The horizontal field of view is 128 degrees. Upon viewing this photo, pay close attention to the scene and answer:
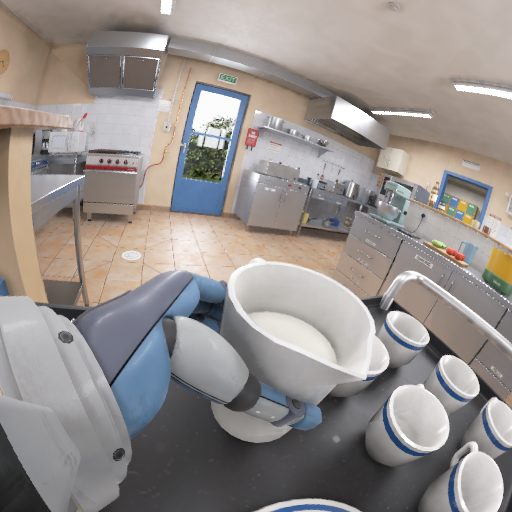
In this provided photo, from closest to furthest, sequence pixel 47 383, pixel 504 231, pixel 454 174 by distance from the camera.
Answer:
1. pixel 47 383
2. pixel 504 231
3. pixel 454 174

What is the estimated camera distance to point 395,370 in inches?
9.89

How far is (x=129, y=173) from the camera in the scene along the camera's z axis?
2.260 meters

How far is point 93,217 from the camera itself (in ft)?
8.289

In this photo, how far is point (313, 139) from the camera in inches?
146.78

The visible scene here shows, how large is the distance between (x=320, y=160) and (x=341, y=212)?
133.5cm

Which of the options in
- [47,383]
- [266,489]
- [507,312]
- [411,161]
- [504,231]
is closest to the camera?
[47,383]

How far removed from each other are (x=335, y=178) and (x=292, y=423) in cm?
479.7

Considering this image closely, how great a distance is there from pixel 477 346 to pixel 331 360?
1598 mm

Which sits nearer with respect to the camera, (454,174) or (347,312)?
(347,312)

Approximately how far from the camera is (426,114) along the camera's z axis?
210.7 cm

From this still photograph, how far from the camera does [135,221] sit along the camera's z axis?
9.007 ft

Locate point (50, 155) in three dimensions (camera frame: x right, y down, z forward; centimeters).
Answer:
(-249.7, -122.1, 178.3)

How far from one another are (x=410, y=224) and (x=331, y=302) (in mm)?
2289

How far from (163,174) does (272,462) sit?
11.817ft

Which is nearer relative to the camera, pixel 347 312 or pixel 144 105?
pixel 347 312

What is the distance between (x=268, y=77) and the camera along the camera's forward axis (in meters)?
2.709

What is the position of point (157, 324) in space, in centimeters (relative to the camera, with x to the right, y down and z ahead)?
(-3.3, 2.3, 6.9)

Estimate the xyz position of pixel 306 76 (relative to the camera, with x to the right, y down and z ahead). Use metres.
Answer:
(0.762, -2.710, 2.650)

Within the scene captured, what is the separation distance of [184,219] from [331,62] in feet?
9.814

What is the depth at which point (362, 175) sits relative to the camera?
4514 millimetres

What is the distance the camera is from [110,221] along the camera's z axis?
2.546 metres

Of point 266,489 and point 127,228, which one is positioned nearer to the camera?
point 266,489
